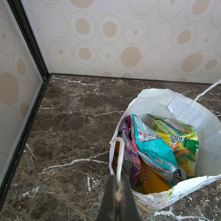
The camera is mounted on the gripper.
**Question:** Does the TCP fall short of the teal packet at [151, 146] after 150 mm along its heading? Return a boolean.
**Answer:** False

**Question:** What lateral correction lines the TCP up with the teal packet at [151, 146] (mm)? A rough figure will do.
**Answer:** 66 mm right.

